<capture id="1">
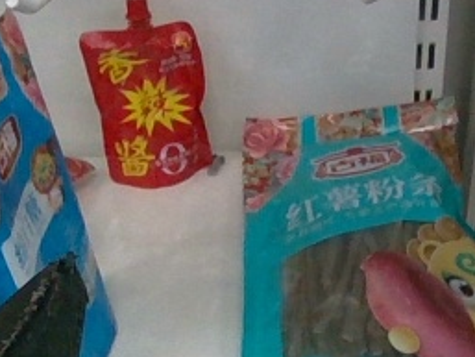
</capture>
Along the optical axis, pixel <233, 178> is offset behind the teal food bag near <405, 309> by 9 inches.
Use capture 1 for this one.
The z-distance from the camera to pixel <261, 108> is 28 inches.
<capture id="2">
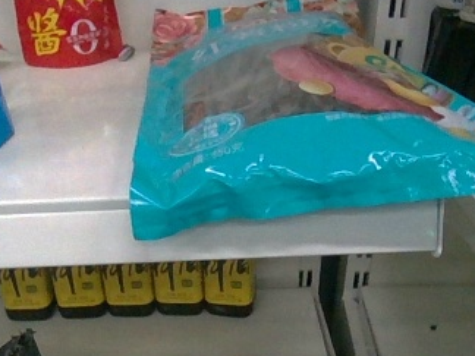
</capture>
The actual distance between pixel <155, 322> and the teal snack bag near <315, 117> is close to 18 inches.
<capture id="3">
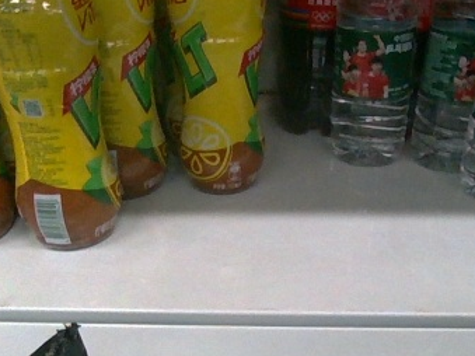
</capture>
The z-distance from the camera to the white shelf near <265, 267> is 14 inches.
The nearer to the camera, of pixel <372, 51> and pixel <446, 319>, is pixel <446, 319>.
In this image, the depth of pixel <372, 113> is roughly 18 inches.
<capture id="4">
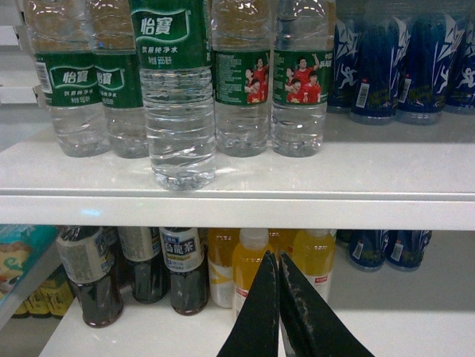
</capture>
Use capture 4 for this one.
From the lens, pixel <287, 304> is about 3 inches away.
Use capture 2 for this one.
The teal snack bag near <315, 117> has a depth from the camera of 12 inches.
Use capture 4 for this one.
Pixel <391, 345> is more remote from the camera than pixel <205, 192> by 7 inches.
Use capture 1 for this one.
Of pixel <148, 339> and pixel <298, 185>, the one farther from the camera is pixel <298, 185>.
